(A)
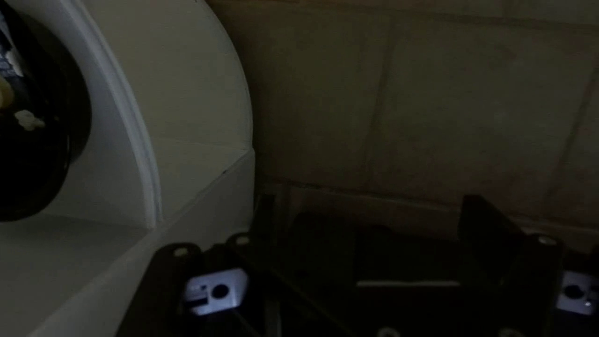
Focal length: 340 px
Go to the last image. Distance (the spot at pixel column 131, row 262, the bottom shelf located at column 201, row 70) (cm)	34
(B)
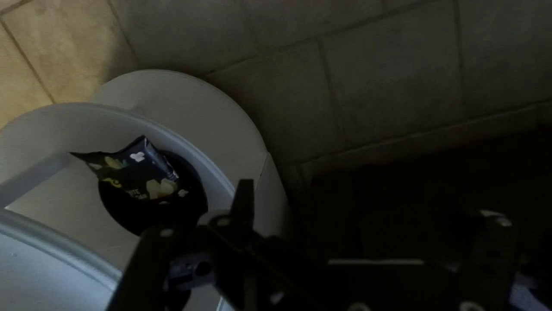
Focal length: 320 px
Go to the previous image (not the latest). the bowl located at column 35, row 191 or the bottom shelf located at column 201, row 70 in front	bowl
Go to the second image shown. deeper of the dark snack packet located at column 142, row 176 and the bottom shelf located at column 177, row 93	bottom shelf
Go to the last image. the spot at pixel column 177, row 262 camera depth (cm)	10
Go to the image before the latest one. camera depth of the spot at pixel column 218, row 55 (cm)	54
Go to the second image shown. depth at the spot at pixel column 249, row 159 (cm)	83
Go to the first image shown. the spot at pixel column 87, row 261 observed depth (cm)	27
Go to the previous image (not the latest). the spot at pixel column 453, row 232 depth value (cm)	65
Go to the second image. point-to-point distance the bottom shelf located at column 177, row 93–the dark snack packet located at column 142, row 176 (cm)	28
